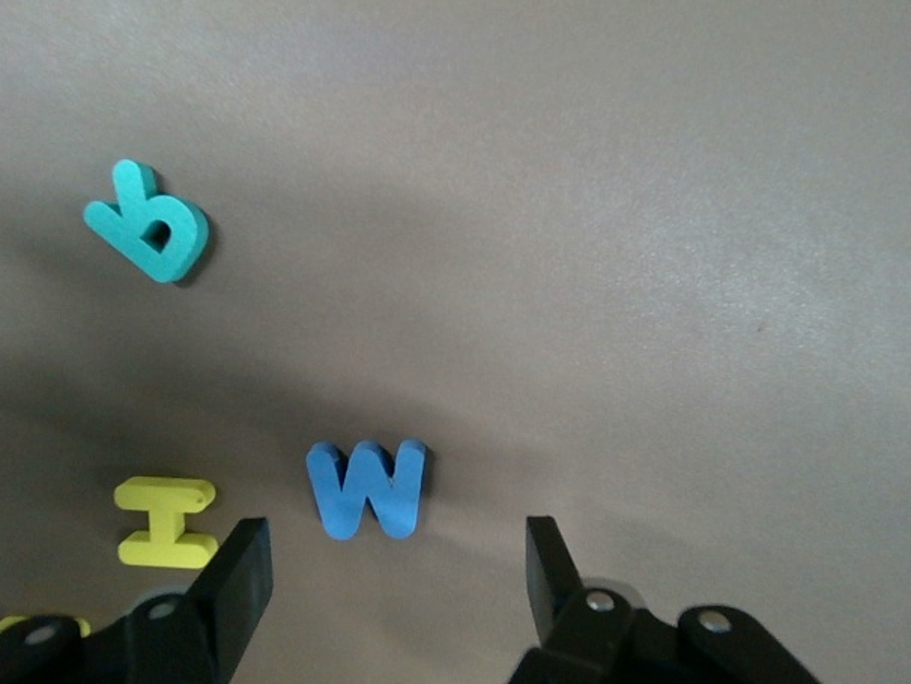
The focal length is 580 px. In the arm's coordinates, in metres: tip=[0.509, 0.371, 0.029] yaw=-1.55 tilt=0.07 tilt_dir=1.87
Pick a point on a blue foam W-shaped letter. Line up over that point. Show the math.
Blue foam W-shaped letter: at (345, 487)
Where the gripper would land: (408, 497)
Gap right in the image ~ -0.021 m
Gap up in the image ~ 0.002 m
Image right, in the arm's axes = (cos(yaw), sin(yaw)) = (cos(-1.55), sin(-1.55)) = (0.021, -1.000)
Image up, in the arm's axes = (-sin(yaw), cos(yaw)) = (1.000, 0.021)
Move = gap right * image right + gap up * image up = -0.021 * (0.021, -1.000) + 0.002 * (1.000, 0.021) = (0.002, 0.021) m
New position = tip + move = (0.509, 0.371) + (0.002, 0.021) = (0.511, 0.392) m
Distance to move = sqrt(0.002**2 + 0.021**2) = 0.021 m
Lined up already (within 0.02 m)? 0.021 >= 0.02, so no
